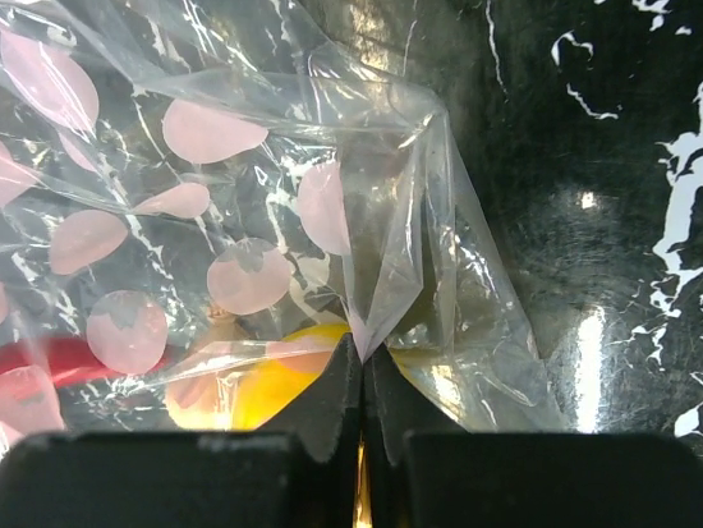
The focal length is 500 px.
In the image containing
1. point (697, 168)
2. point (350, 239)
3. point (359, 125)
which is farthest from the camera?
point (350, 239)

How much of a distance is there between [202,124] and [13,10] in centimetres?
6.6

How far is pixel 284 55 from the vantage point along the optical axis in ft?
0.44

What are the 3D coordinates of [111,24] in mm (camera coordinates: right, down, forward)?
(-69, -69, 148)

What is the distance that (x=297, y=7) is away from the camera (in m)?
0.13

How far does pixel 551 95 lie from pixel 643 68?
0.063 ft

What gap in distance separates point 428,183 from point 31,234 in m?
0.15

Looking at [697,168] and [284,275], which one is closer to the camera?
[697,168]

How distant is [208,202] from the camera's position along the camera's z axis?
16.9cm

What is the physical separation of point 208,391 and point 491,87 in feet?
0.46

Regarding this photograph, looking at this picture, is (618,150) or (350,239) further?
(350,239)

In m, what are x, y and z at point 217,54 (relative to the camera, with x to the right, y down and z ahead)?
(-0.037, -0.058, 0.141)

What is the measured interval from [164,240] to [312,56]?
0.291 ft

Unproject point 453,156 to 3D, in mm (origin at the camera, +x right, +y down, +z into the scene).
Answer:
(27, -29, 135)

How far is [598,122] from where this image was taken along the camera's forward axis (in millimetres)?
117

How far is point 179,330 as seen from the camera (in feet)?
0.64

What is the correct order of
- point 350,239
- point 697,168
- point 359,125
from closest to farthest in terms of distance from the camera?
point 697,168
point 359,125
point 350,239

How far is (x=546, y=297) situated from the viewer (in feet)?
0.50

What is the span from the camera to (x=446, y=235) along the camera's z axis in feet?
0.48

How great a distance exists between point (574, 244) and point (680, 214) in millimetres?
27

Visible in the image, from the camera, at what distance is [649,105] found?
110mm

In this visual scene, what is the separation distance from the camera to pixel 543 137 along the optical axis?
0.406 feet
